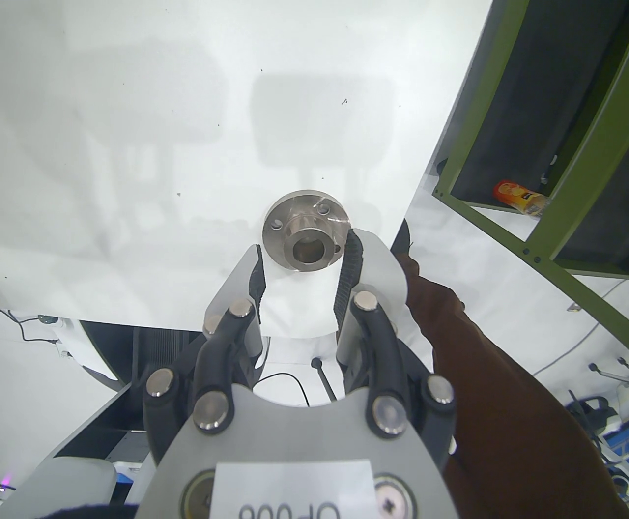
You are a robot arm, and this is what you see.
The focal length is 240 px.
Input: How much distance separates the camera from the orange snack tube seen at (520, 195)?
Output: 0.609 m.
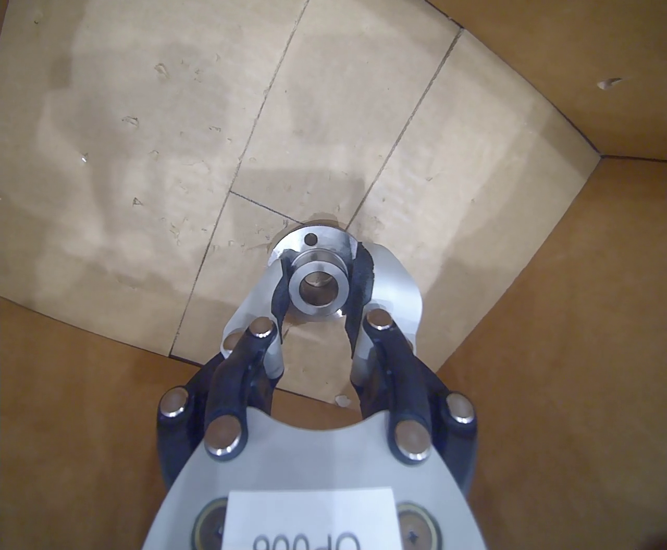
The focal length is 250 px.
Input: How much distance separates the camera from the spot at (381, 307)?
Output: 0.097 m.
